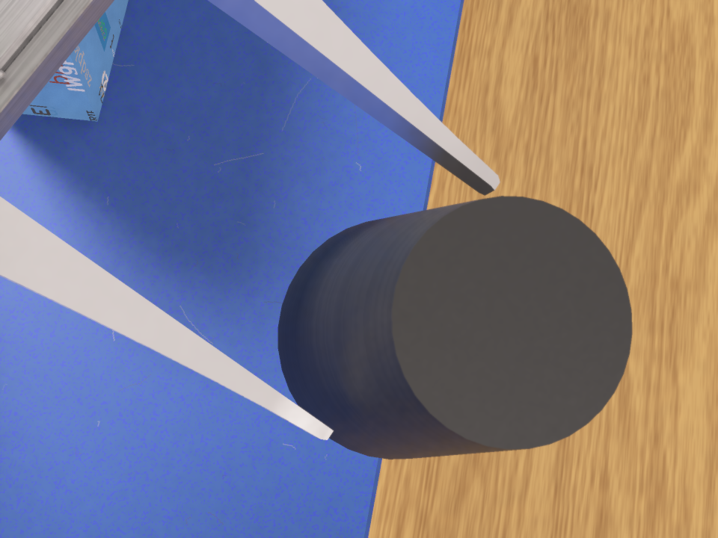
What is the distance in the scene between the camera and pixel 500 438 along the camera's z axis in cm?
21.3

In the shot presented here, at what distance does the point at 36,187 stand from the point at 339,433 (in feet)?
1.011

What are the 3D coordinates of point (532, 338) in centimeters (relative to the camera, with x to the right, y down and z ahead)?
(4.0, 1.6, 21.7)

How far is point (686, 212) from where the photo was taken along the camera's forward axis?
1.612 meters

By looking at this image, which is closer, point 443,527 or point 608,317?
point 608,317

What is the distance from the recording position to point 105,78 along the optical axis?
1.826 feet

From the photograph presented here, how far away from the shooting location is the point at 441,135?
270 millimetres

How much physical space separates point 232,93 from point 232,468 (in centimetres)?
22.3

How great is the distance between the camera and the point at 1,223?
239mm

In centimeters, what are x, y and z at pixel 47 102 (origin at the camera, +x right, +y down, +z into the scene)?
(-17.6, -9.4, 53.7)

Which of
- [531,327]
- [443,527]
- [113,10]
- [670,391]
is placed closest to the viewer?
[531,327]

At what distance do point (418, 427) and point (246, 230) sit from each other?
0.313 meters

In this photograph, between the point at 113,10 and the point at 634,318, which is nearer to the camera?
the point at 113,10

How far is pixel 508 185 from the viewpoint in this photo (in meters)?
1.626

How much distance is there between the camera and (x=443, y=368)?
0.212 metres

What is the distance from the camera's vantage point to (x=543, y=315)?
218 millimetres

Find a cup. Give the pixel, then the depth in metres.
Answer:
(457, 330), 0.213 metres

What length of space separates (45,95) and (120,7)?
79 millimetres
